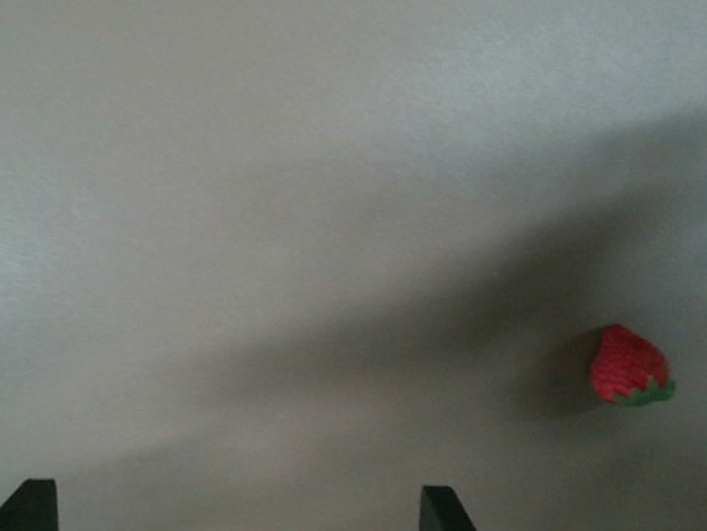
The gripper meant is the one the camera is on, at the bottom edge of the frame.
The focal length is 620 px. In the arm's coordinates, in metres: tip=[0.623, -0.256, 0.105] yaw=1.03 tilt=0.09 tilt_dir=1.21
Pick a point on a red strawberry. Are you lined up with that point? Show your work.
Red strawberry: pixel (628, 366)
Going straight down, the gripper lands at: (234, 410)
Gap right in the image ≈ 0.169 m
Gap up in the image ≈ 0.018 m
Image right, in the arm's axes = (cos(yaw), sin(yaw)) = (cos(1.03), sin(1.03)) = (0.515, 0.857)
Image up, in the arm's axes = (-sin(yaw), cos(yaw)) = (-0.857, 0.515)
Move = gap right × image right + gap up × image up = 0.169 × (0.515, 0.857) + 0.018 × (-0.857, 0.515) = (0.072, 0.154) m
New position = tip + move = (0.623, -0.256) + (0.072, 0.154) = (0.695, -0.102) m
Length of the move = √(0.072² + 0.154²) = 0.170 m
Lined up (within 0.02 m)? 0.170 ≥ 0.02, so no
